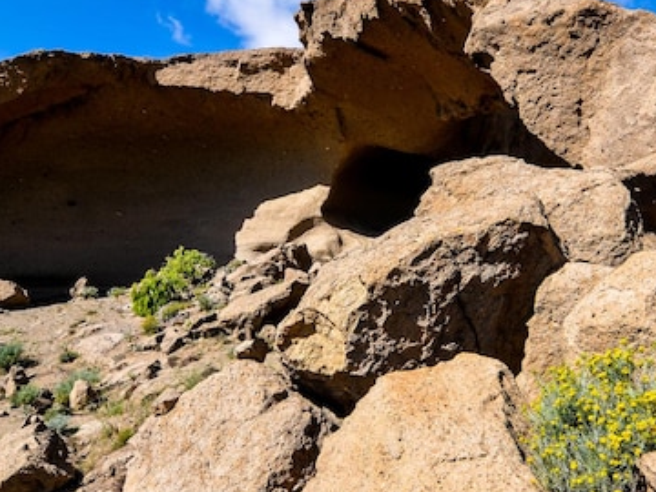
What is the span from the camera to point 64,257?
15049 mm

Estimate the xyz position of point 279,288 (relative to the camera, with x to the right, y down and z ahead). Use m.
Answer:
(-0.54, 0.51, 7.40)

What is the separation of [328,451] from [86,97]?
12578mm

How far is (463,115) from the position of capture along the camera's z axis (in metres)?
11.5

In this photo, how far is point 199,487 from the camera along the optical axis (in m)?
3.97

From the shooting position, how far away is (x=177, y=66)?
547 inches

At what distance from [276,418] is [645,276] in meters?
2.54

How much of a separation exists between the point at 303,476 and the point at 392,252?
63.2 inches

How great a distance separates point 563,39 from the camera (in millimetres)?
8106

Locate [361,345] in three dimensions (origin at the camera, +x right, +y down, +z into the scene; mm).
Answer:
(238, 680, 4208)

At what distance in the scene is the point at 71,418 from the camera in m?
6.94

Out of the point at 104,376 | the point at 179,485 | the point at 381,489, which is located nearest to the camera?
the point at 381,489

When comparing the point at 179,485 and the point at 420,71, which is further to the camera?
the point at 420,71

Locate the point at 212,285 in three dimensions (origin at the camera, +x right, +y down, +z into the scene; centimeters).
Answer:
(-197, 70, 1120)

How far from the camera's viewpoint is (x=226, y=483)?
388cm

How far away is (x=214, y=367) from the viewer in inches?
273

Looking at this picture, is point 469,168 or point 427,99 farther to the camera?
point 427,99

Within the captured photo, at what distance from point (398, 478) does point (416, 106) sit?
391 inches

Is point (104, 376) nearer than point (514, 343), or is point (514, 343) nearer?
point (514, 343)

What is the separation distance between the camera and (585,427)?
313cm

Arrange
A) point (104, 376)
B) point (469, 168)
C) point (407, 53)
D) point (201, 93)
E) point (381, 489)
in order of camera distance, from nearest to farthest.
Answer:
point (381, 489)
point (469, 168)
point (104, 376)
point (407, 53)
point (201, 93)

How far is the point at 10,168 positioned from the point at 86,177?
1.57m

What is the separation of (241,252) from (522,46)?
7571 millimetres
